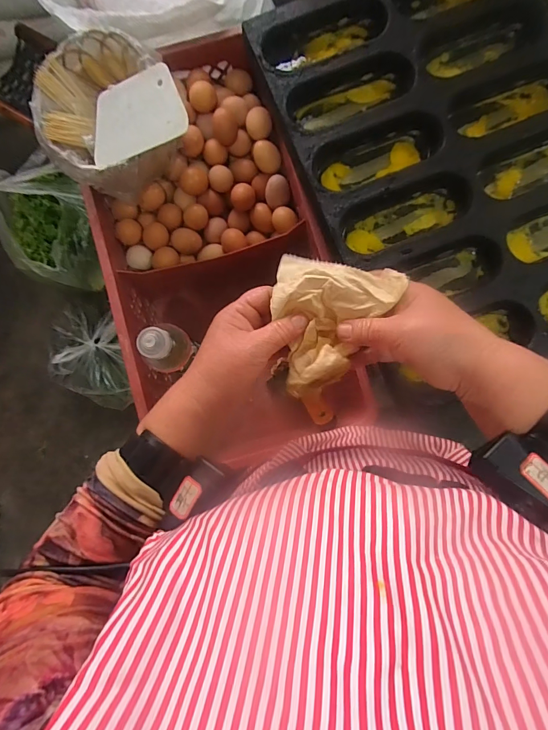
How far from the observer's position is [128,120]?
49.4cm

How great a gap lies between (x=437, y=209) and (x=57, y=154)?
52.9cm

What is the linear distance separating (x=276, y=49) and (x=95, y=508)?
2.103 feet

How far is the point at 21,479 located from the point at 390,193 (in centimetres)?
134.2

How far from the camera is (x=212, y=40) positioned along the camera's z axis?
0.61 m

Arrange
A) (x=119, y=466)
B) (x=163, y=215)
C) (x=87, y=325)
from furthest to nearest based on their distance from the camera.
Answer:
(x=87, y=325) > (x=163, y=215) > (x=119, y=466)

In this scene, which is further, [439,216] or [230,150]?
[230,150]

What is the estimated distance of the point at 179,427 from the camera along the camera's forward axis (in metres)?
0.30

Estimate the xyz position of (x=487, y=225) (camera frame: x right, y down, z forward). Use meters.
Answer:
(0.281, -0.184, 0.491)

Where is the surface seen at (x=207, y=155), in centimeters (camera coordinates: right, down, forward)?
(-11.2, -35.4, 62.8)

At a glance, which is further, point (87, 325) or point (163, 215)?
point (87, 325)

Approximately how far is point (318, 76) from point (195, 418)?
1.699 ft

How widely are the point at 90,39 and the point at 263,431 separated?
2.083ft

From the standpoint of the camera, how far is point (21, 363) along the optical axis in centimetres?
127.4

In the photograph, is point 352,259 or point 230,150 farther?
point 230,150

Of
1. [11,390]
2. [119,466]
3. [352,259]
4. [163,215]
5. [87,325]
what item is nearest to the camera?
[119,466]

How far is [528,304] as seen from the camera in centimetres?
47.6

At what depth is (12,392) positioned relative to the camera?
1263mm

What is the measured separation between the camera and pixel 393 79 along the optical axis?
54.4 cm

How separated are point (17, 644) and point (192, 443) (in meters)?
0.15

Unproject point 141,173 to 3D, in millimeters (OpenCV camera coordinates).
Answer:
(-189, -273, 531)

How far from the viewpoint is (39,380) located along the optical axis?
133.9 cm

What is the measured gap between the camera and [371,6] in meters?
0.53
